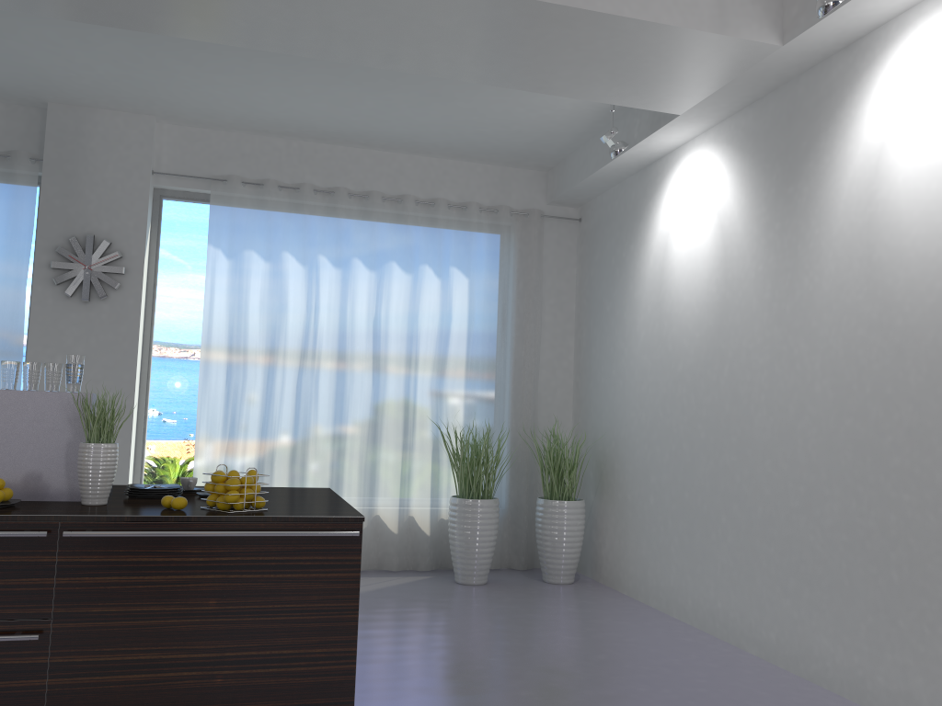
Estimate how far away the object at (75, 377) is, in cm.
343.4
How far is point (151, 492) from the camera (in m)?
3.648
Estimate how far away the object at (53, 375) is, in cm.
341.3
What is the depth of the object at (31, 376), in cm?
339.1
